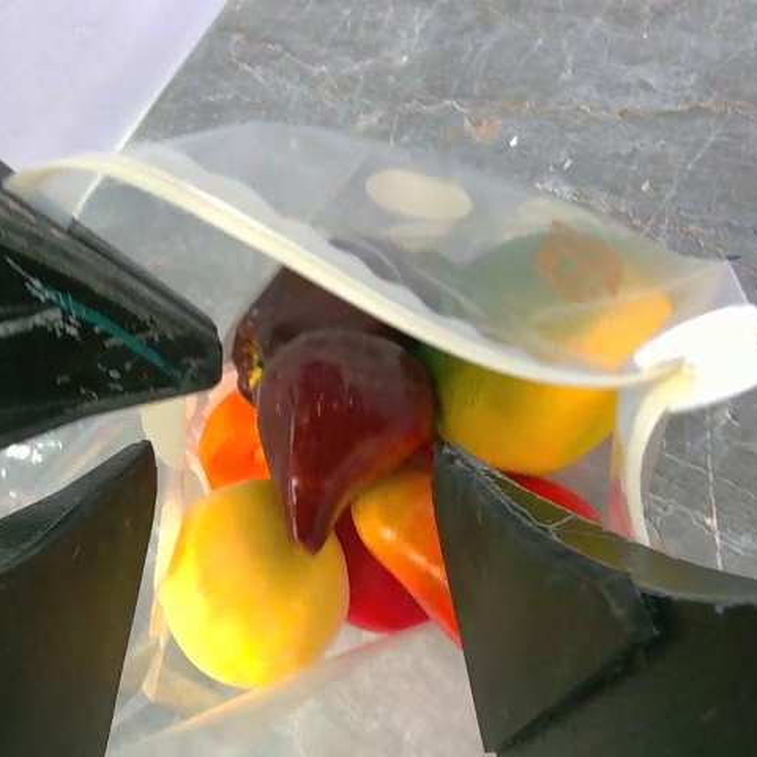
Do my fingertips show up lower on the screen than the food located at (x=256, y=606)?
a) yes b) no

b)

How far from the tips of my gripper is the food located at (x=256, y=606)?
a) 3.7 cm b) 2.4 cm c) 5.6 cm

c)

